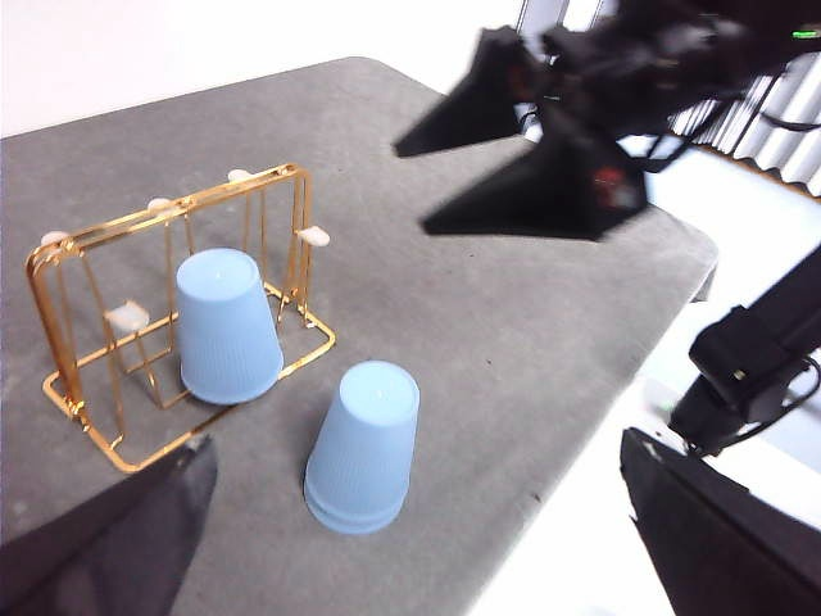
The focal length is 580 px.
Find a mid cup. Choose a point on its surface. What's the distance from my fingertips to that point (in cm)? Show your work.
Where the fingertips would meet: at (424, 448), depth ≈ 12.3 cm
Mid cup: at (226, 326), depth ≈ 42.9 cm
Ahead = object depth - fingertip depth = 42.9 - 12.3 = 30.6 cm
Right of the fingertips ≈ -14.4 cm
Down from the fingertips ≈ -1.6 cm
Straight-line distance = √(ahead² + right² + down²) = √(30.6² + (-14.4)² + (-1.6)²) = 33.9 cm
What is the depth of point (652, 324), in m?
0.742
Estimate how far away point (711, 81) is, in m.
0.278
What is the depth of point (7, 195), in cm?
67.3
